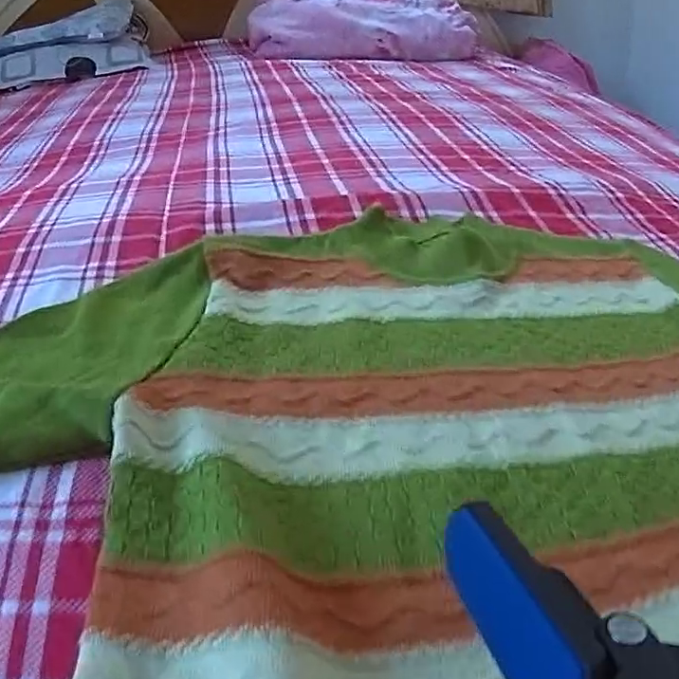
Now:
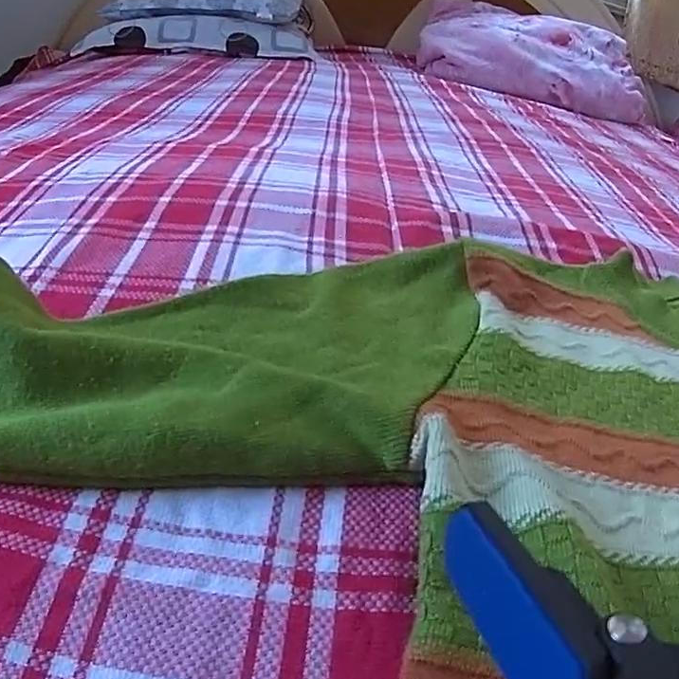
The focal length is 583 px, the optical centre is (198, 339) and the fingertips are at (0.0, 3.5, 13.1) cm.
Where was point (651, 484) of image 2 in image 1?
[340, 416]
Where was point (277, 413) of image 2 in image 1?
[22, 416]
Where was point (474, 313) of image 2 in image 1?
[203, 301]
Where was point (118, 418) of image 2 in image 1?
out of view
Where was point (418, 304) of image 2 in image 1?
[161, 304]
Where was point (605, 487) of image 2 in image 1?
[288, 426]
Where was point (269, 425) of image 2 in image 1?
[16, 425]
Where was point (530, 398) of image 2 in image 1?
[236, 365]
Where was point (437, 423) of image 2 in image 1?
[123, 402]
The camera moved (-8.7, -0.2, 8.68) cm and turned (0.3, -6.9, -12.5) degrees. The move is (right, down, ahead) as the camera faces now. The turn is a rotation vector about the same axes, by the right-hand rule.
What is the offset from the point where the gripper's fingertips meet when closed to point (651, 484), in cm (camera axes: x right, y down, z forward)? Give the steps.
In image 1: (340, 416)
Lens distortion: too large to triangulate
Estimated depth ≈ 17.0 cm
Right of the camera ≈ 17.5 cm
Down from the camera ≈ 5.6 cm
Offset = (right, down, depth) - fingertips = (17.5, 5.6, 17.0) - (0.0, 3.5, 13.1) = (17.5, 2.1, 3.9) cm
Between the fingers? no
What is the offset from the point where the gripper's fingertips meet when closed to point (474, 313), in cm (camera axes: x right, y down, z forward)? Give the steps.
In image 1: (203, 301)
Lens distortion: too large to triangulate
Estimated depth ≈ 27.1 cm
Right of the camera ≈ 14.0 cm
Down from the camera ≈ -1.3 cm
Offset = (right, down, depth) - fingertips = (14.0, -1.3, 27.1) - (0.0, 3.5, 13.1) = (14.0, -4.8, 14.0) cm
Between the fingers? no
